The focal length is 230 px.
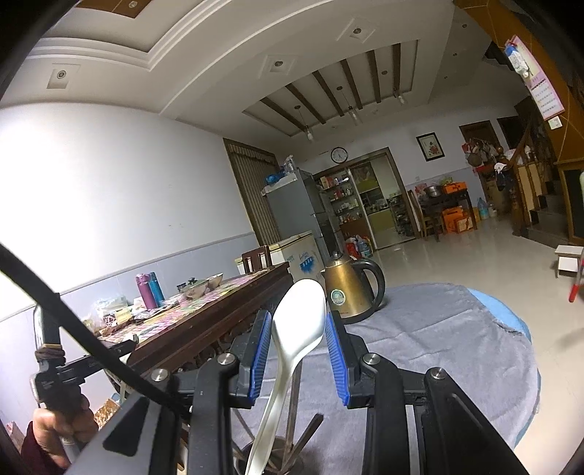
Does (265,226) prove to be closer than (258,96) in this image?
No

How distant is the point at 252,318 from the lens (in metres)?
0.894

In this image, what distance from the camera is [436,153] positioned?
3580mm

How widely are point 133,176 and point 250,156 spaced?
2174 millimetres

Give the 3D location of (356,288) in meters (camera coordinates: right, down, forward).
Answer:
(0.187, 0.093, 0.673)

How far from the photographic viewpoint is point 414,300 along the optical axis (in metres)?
0.650

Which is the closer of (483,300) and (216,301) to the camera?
(483,300)

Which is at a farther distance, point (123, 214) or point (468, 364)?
point (123, 214)

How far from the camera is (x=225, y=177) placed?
260.2 centimetres

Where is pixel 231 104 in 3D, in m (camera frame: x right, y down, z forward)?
(-0.772, -1.853, 2.168)

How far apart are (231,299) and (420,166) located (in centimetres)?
455.8

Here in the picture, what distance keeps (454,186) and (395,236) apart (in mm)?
1843

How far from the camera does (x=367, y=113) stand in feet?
11.611

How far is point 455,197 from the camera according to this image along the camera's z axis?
3132mm

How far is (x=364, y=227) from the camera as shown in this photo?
460.4cm

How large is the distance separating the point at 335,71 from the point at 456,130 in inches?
120.35

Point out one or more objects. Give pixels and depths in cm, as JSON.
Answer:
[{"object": "gold electric kettle", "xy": [350, 292], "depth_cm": 67.3}]

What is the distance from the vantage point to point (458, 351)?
1.104 ft
